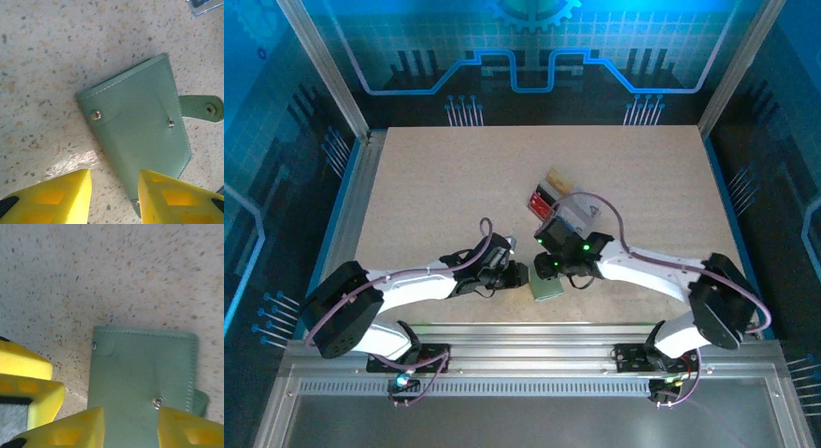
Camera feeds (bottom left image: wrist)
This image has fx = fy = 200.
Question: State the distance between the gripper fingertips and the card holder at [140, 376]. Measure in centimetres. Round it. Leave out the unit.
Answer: 7

